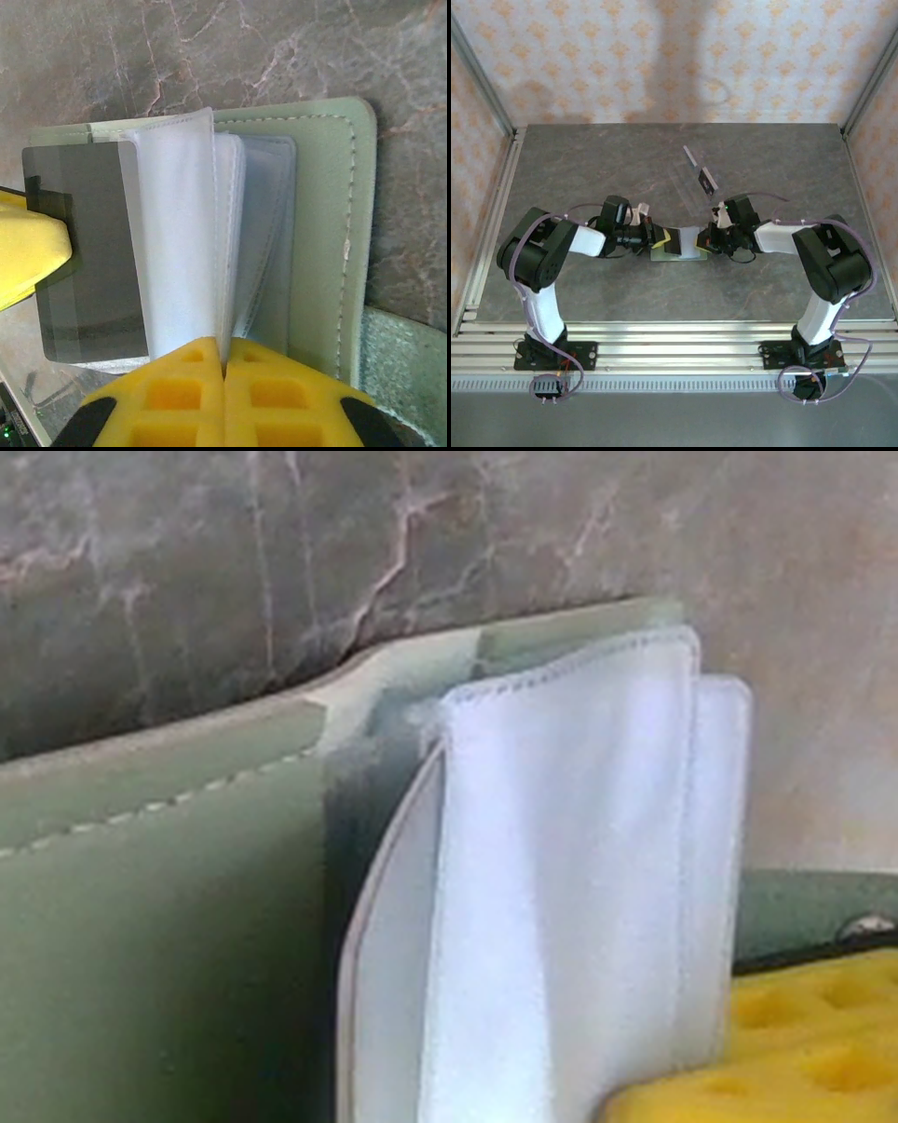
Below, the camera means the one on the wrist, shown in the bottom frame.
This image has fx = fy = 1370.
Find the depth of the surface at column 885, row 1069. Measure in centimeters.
Depth: 16.4 centimeters.
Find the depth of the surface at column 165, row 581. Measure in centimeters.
Depth: 9.0 centimeters.
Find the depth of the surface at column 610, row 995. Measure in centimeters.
Depth: 15.5 centimeters.
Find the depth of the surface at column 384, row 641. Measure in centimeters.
Depth: 11.9 centimeters.
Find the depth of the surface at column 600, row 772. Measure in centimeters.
Depth: 14.4 centimeters.
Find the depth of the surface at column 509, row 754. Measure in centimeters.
Depth: 12.9 centimeters.
